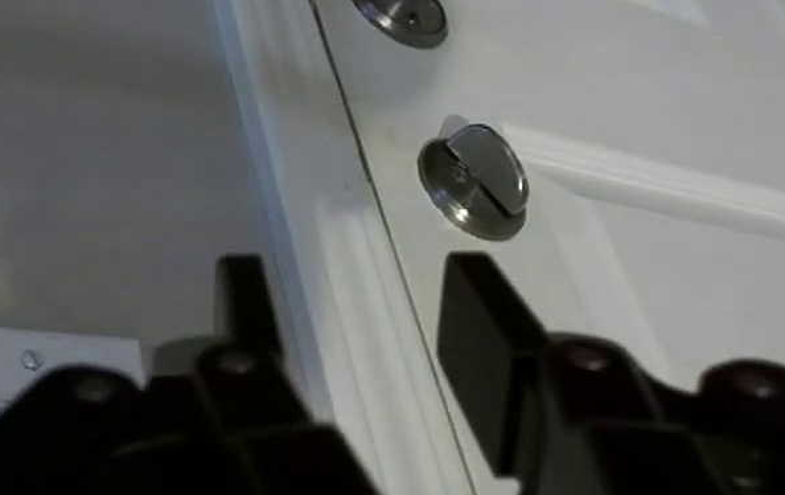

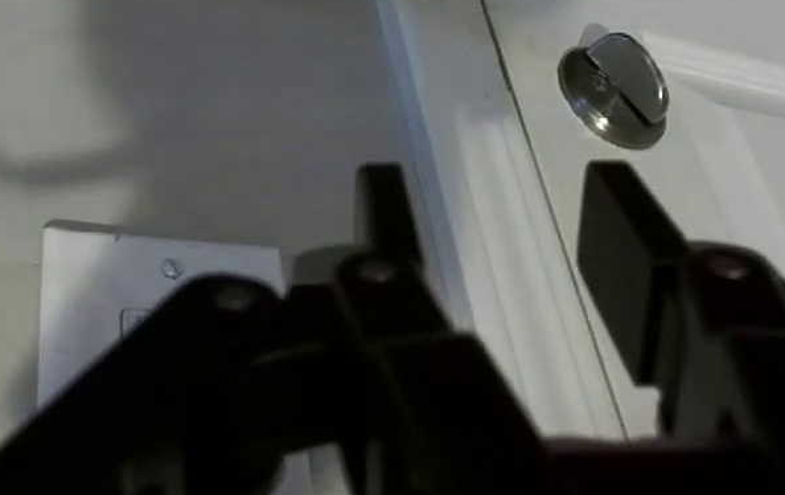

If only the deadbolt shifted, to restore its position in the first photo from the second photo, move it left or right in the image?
left
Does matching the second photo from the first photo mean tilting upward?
no
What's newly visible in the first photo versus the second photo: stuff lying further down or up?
up
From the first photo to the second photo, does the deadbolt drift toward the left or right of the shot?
right
